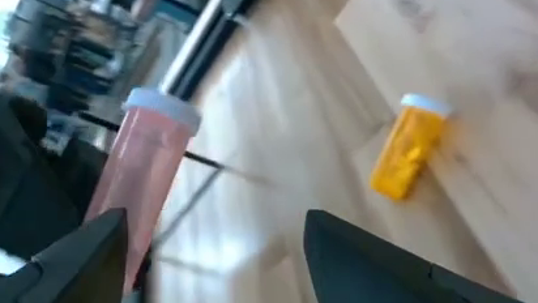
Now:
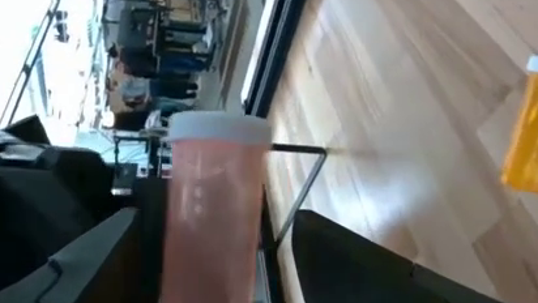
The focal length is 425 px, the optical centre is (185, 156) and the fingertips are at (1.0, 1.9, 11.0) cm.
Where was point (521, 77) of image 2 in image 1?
[392, 116]
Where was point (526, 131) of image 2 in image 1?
[391, 150]
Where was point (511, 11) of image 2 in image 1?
[394, 69]
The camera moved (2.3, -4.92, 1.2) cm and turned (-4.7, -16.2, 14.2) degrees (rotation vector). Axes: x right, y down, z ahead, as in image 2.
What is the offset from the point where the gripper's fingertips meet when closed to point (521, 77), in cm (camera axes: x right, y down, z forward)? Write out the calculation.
Same point in image 1: (392, 116)
Lens distortion: small
With the camera's turn undone = (392, 116) rotated by (4.7, 16.2, -14.2) degrees = (548, -10)
Disparity in y = -10 − 77 = -87 px
Pixels from centre = -10 − 156 = -166 px
Depth = (focal length × move down − pixels from centre × move ahead) ÷ disparity = (425 × (-4.92) − (-166) × 1.2) ÷ (-87) = (-2091 − (-199.2)) ÷ (-87) = -1891.8 ÷ (-87) = 21.7 cm
Right of the camera ≈ 17.4 cm
Down from the camera ≈ -4.1 cm
Offset = (right, down, depth) − fingertips = (17.4, -4.1, 21.7) − (1.0, 1.9, 11.0) = (16.4, -6.0, 10.7) cm
If I closed now, would that point be between the fingertips? no
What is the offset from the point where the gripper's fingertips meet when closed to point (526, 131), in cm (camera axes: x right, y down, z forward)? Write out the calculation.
Same point in image 1: (391, 150)
Lens distortion: small
With the camera's turn undone = (391, 150) rotated by (4.7, 16.2, -14.2) degrees = (555, 31)
Disparity in y = 31 − 131 = -100 px
Pixels from centre = 31 − 156 = -125 px
Depth = (focal length × move down − pixels from centre × move ahead) ÷ disparity = (425 × (-4.92) − (-125) × 1.2) ÷ (-100) = (-2091 − (-150)) ÷ (-100) = -1941 ÷ (-100) = 19.4 cm
Right of the camera ≈ 15.8 cm
Down from the camera ≈ -1.2 cm
Offset = (right, down, depth) − fingertips = (15.8, -1.2, 19.4) − (1.0, 1.9, 11.0) = (14.8, -3.1, 8.4) cm
If I closed now, would that point be between the fingertips? no
